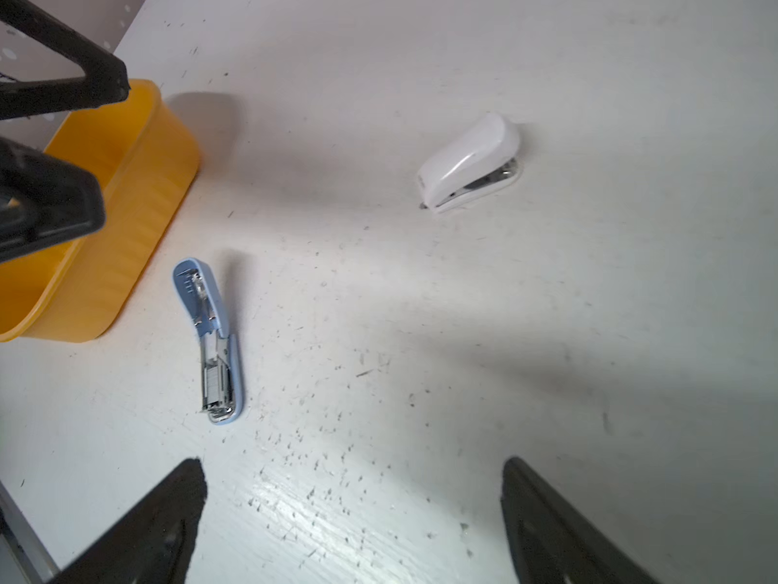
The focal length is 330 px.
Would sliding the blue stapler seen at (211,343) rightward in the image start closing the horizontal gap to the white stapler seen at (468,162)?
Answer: yes
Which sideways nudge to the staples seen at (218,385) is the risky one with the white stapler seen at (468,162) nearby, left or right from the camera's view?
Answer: right
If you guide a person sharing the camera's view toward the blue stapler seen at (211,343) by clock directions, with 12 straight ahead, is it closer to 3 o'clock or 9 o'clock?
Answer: 9 o'clock
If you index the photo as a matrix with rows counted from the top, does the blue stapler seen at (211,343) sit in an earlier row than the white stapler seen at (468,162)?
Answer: no
